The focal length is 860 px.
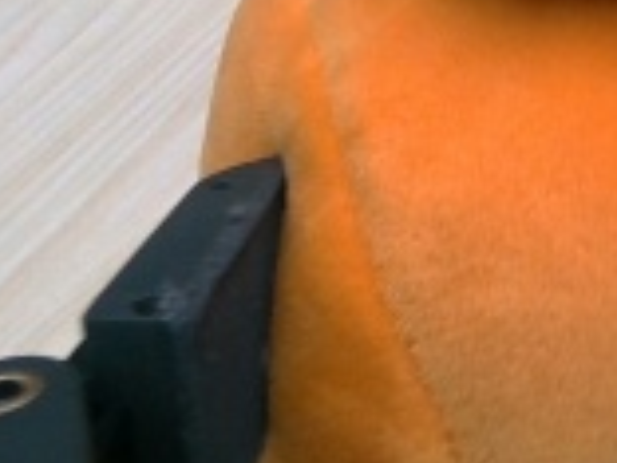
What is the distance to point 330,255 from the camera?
0.080 metres

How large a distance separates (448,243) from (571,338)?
1.3 centimetres

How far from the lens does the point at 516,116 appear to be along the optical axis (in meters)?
0.084

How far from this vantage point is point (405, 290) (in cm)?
7.6

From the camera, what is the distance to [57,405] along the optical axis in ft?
0.219

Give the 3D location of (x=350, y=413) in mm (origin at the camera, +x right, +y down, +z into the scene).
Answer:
(4, 16, 80)

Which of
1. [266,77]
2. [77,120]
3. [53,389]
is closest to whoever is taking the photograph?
[53,389]

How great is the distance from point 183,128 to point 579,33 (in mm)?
220

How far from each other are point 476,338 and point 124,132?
232mm

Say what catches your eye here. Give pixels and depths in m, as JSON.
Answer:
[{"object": "ball", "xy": [535, 239], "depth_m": 0.073}]

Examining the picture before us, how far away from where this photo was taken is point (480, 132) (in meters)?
0.086

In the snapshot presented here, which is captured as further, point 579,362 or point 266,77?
point 266,77

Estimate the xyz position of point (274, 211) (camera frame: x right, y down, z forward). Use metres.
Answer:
(-0.003, -0.002, 0.085)

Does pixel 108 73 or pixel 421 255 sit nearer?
pixel 421 255

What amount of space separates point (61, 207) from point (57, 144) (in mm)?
29

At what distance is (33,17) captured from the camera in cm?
34.6

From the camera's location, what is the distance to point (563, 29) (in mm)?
77

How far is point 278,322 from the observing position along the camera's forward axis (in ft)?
0.281
